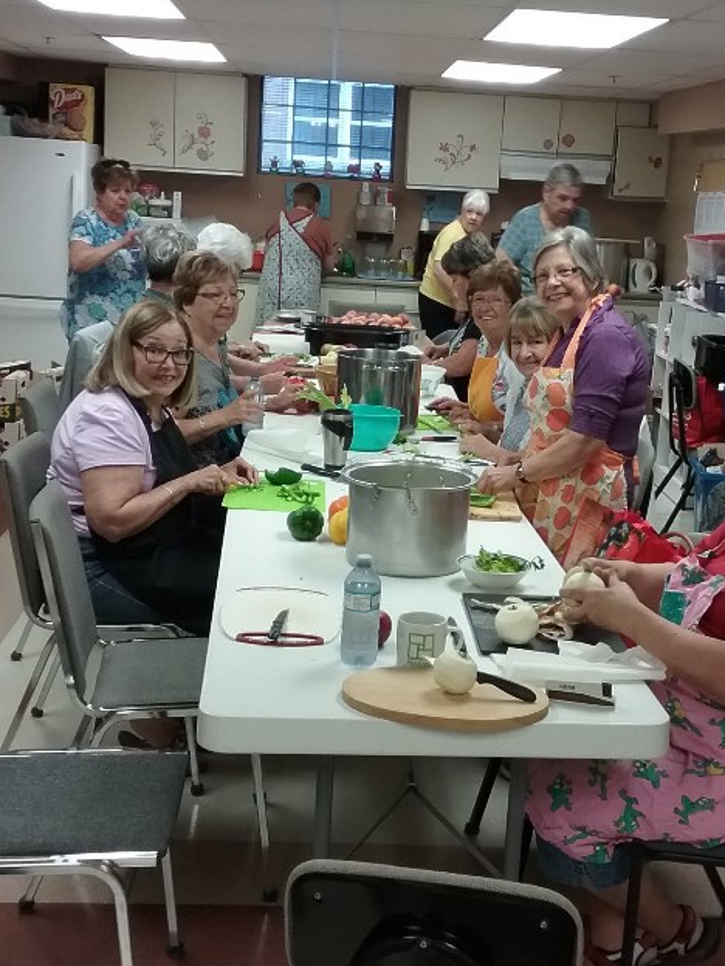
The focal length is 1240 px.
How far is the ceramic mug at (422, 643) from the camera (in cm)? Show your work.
Endpoints: (422, 611), (422, 668)
Real span ≈ 9.7 cm
Span in the image = 668 − 611 = 57 px
Depth = focal length × real span ÷ span in the image = 1240 × 9.7 ÷ 57 = 211.0 cm
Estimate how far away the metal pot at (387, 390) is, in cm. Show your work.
Endpoints: (399, 348), (400, 434)
Real span ≈ 28.5 cm
Span in the image = √((400 − 399)² + (434 − 348)²) = 86 px
Depth = focal length × real span ÷ span in the image = 1240 × 28.5 ÷ 86 = 410.9 cm
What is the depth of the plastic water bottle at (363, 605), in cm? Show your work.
Endpoints: (364, 556), (358, 668)
Real span ≈ 19.4 cm
Span in the image = √((364 − 358)² + (668 − 556)²) = 112 px
Depth = focal length × real span ÷ span in the image = 1240 × 19.4 ÷ 112 = 214.8 cm
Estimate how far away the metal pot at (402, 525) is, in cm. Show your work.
Endpoints: (347, 517), (469, 517)
Real span ≈ 25.3 cm
Span in the image = 469 − 347 = 122 px
Depth = focal length × real span ÷ span in the image = 1240 × 25.3 ÷ 122 = 257.1 cm
